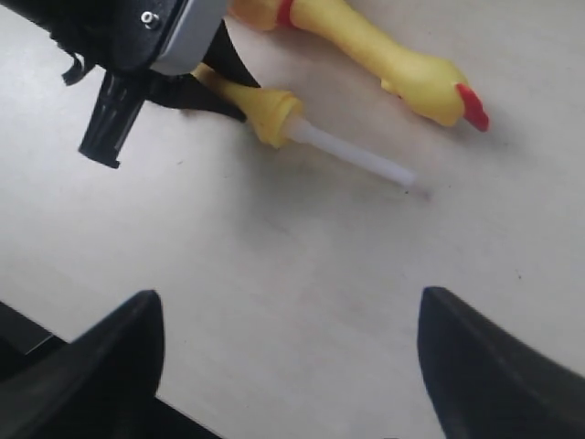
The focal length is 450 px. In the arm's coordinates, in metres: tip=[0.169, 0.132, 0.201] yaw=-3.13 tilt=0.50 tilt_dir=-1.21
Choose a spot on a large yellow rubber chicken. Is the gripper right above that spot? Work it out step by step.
Large yellow rubber chicken: pixel (433, 87)
Spot straight below the gripper: (336, 278)
Gap right in the picture ≈ 0.062 m
Gap up in the picture ≈ 0.123 m
Picture right, in the arm's axes = (cos(yaw), sin(yaw)) = (cos(-3.13), sin(-3.13)) = (-1.000, -0.012)
Picture up, in the arm's axes = (-sin(yaw), cos(yaw)) = (0.012, -1.000)
Move = gap right × picture right + gap up × picture up = 0.062 × (-1.000, -0.012) + 0.123 × (0.012, -1.000) = (-0.061, -0.124) m
New position = tip + move = (0.169, 0.132) + (-0.061, -0.124) = (0.108, 0.008) m
Distance to move = √((-0.061)² + (-0.124)²) = 0.138 m
Lined up (within 0.02 m)? 0.138 ≥ 0.02, so no
